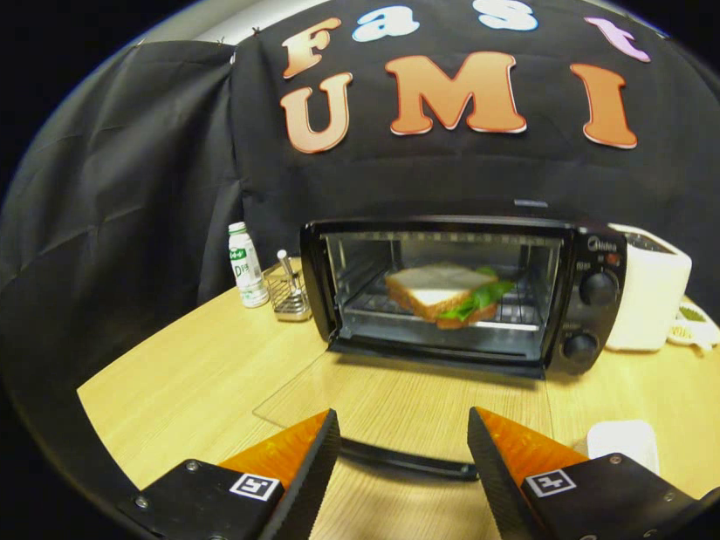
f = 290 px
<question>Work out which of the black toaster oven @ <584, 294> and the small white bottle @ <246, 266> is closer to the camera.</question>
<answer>the black toaster oven</answer>
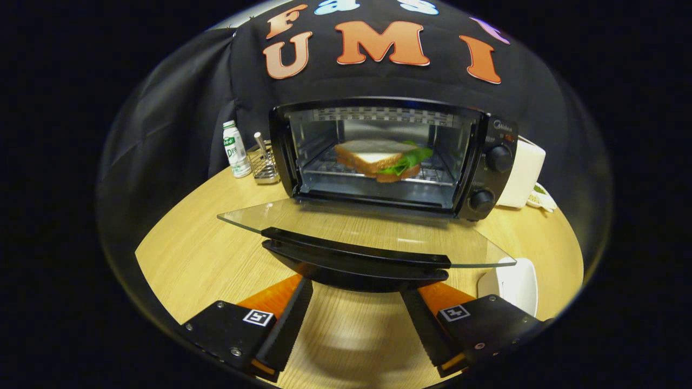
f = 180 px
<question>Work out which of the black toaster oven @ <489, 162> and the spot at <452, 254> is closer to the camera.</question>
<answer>the black toaster oven @ <489, 162></answer>
